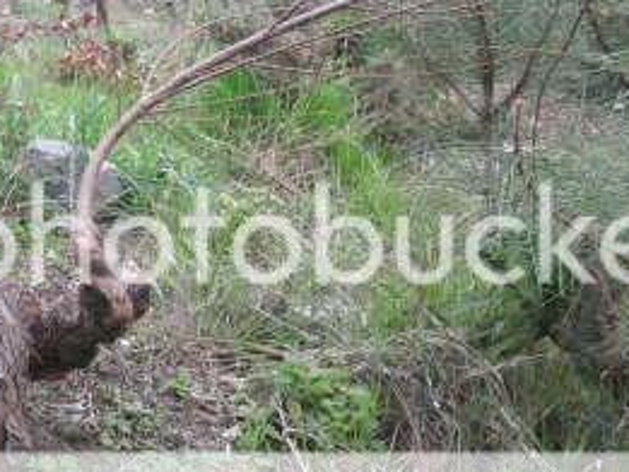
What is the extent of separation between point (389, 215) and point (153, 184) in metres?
0.73

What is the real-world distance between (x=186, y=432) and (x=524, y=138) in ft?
2.96

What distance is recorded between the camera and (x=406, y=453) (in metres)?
2.06

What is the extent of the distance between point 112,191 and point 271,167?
0.62 m

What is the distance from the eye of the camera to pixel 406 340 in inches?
85.2

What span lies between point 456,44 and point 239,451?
0.97 m

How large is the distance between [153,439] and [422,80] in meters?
1.00

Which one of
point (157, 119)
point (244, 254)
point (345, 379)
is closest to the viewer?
point (345, 379)

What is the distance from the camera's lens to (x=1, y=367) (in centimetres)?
153

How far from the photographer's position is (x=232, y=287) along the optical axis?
2.40m

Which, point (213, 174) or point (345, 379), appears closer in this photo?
point (345, 379)

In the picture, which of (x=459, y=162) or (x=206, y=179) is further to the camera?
(x=206, y=179)

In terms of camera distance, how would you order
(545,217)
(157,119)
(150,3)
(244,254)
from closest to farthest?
1. (545,217)
2. (244,254)
3. (157,119)
4. (150,3)

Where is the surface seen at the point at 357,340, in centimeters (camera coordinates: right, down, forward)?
(10, 26, 226)

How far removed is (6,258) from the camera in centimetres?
221

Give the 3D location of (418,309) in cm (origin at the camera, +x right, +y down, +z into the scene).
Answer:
(23, 18, 220)

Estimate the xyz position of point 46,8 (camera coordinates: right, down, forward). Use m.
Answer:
(-1.52, -1.30, 5.07)

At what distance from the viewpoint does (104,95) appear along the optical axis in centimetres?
338

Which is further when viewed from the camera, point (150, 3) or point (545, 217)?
point (150, 3)

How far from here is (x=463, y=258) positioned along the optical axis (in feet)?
6.91

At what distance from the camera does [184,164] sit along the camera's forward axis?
2.93 m

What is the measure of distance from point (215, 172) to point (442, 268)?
1075mm

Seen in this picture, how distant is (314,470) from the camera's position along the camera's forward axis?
6.26ft
